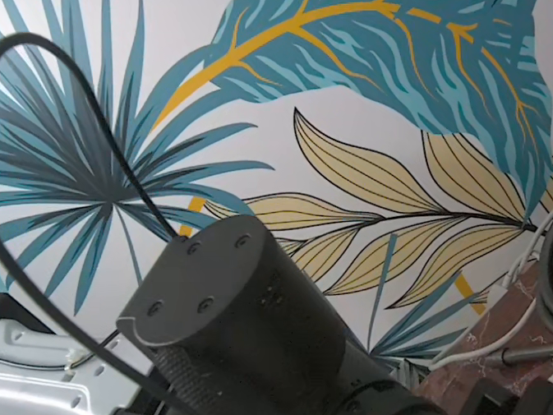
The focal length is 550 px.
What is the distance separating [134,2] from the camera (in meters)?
0.673

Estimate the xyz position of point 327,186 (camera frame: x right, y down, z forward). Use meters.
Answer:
(0.071, -0.025, 0.720)

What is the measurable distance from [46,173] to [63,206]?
4.4cm

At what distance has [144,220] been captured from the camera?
2.600 ft

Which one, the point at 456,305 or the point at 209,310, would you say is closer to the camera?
the point at 209,310

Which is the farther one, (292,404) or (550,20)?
(550,20)

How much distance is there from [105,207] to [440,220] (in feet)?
1.443

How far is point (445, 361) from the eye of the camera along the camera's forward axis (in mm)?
682

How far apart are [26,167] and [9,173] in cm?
2.6

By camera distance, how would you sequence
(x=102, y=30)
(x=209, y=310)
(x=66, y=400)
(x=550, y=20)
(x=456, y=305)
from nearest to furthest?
(x=209, y=310) → (x=66, y=400) → (x=550, y=20) → (x=102, y=30) → (x=456, y=305)

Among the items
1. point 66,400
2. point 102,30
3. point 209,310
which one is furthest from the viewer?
point 102,30

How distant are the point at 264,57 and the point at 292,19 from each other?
53mm

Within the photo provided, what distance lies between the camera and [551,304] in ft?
1.670

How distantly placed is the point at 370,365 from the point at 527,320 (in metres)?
0.410

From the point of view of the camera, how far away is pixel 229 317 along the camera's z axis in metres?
0.191

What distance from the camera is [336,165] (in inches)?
27.85

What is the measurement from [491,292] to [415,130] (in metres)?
0.241

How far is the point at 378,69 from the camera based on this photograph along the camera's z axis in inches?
25.63

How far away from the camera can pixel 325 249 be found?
0.758 m

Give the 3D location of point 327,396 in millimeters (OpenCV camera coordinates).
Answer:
(21, 69, 214)

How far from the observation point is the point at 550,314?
512 millimetres

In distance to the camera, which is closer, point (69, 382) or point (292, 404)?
point (292, 404)

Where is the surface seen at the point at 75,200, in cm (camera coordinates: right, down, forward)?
(-24.8, -0.6, 80.0)
